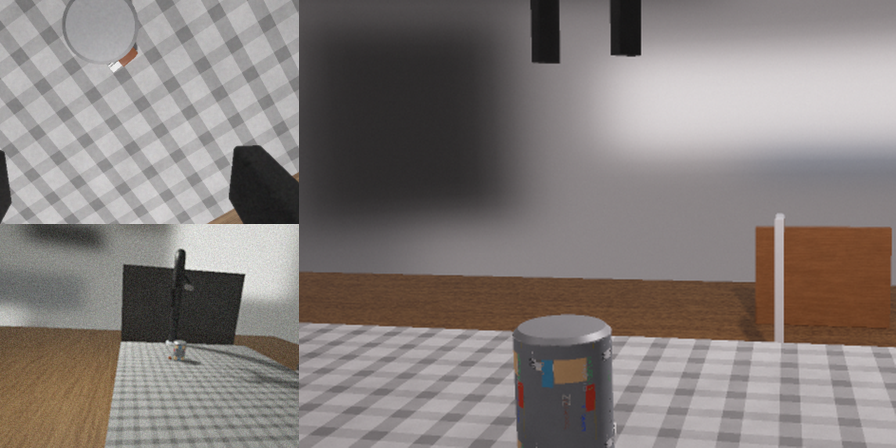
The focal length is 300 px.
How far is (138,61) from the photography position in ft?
1.336

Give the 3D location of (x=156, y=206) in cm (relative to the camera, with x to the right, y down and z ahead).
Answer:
(0.9, 14.9, 48.6)

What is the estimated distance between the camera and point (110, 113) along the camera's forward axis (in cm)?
42.7

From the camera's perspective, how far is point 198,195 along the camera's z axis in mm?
488

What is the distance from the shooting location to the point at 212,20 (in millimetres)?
402

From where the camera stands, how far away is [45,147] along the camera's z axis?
17.01 inches

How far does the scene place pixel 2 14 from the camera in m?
0.366

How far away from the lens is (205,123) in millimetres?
449

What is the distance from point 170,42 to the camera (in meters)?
0.404

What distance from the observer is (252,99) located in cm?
44.5
